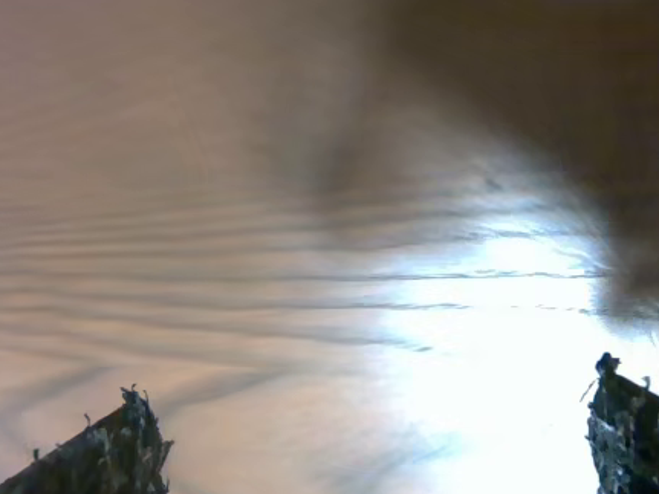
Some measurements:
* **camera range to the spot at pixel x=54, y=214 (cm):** 17.2
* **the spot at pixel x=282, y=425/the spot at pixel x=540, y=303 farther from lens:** spot at pixel x=282, y=425
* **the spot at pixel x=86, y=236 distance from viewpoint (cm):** 16.8
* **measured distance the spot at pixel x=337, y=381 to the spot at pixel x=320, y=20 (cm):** 9.4
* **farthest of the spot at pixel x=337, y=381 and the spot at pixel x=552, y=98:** spot at pixel x=337, y=381
